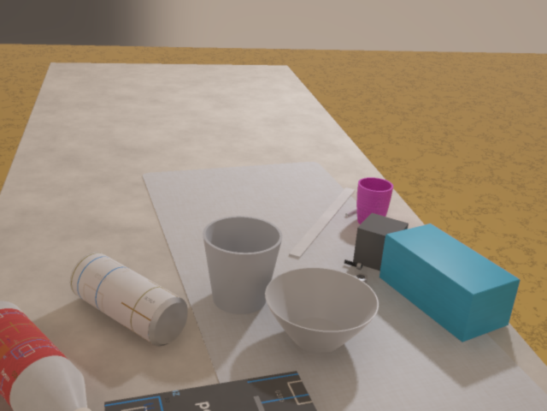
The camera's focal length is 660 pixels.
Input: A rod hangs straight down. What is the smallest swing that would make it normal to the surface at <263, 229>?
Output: 81 degrees
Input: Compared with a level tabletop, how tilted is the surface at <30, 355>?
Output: 8 degrees
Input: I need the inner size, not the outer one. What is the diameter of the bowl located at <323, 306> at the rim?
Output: 113mm
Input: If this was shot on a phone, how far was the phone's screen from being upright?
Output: 26 degrees
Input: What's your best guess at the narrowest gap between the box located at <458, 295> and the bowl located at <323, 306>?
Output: 79mm
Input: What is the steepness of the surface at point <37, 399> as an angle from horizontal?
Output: 53 degrees
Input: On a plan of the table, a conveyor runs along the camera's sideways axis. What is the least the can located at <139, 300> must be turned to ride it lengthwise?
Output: 39 degrees
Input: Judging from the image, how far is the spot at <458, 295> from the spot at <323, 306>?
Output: 143mm
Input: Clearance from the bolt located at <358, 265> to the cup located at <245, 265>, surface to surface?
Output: 121mm
